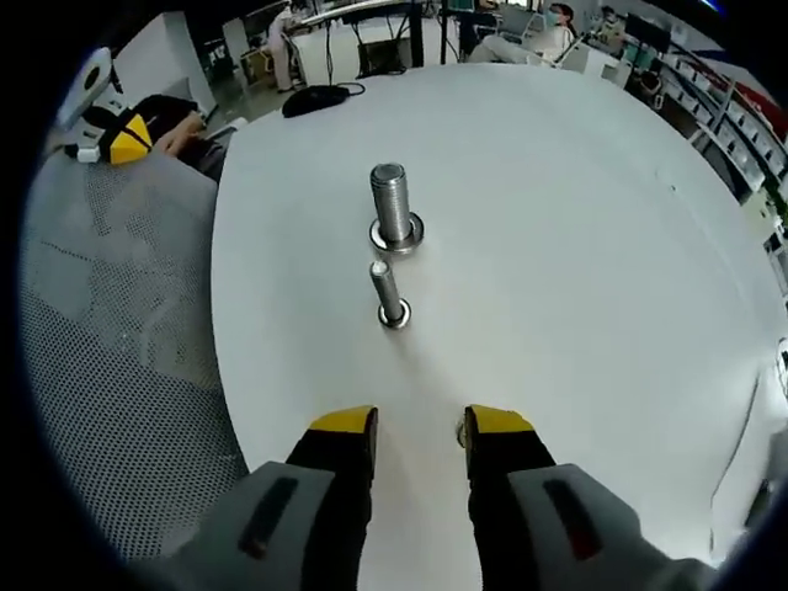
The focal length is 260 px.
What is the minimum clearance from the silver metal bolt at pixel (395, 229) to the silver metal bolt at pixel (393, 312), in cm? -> Roughly 3.1 centimeters.
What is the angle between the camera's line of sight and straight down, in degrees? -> Roughly 26°.
